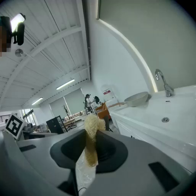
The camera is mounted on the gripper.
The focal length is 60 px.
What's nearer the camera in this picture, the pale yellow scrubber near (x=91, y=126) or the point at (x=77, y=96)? the pale yellow scrubber near (x=91, y=126)
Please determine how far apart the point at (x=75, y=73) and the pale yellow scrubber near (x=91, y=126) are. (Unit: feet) around 10.2 feet
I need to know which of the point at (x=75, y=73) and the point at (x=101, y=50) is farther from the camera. the point at (x=75, y=73)
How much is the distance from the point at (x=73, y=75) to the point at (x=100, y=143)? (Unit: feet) around 11.2 feet
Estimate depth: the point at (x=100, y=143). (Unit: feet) around 0.3 feet
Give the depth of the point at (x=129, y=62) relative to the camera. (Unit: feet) around 2.3 feet
